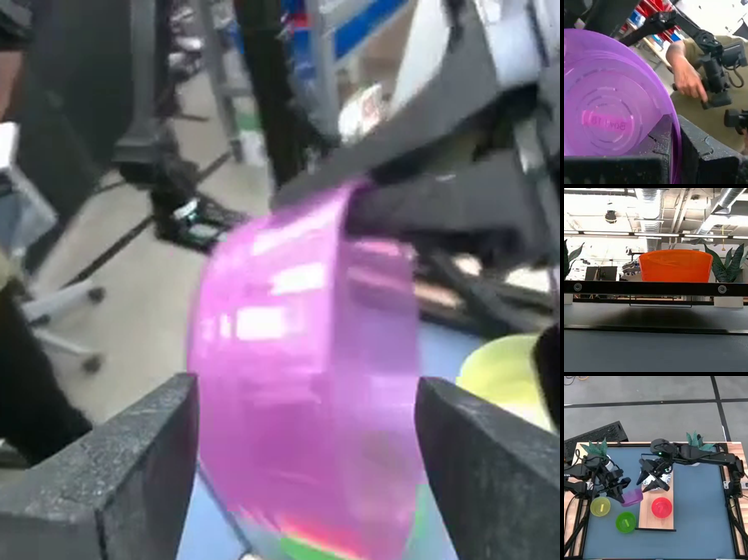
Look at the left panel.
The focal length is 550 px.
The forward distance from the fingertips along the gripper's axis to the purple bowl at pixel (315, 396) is 2 centimeters.
